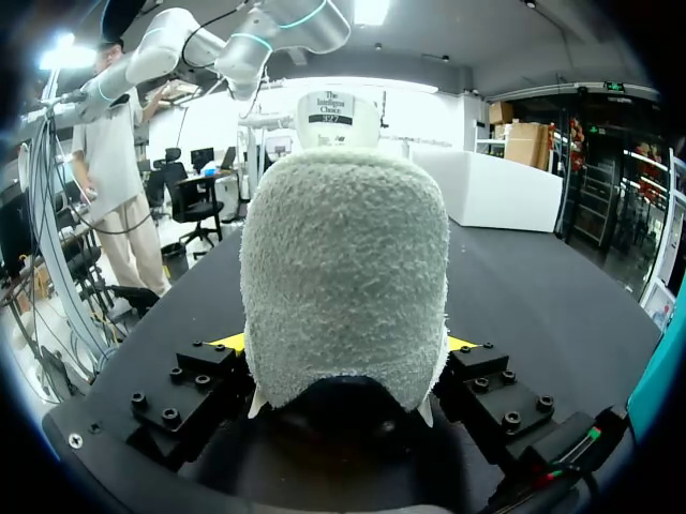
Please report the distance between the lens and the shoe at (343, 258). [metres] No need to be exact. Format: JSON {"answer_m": 0.06}
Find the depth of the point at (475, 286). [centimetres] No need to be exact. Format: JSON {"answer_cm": 21}
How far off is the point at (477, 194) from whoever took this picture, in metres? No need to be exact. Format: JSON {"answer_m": 0.36}
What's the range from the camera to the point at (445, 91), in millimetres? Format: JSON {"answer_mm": 3565}
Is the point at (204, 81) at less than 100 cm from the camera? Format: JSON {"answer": false}
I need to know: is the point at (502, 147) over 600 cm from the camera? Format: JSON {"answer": false}
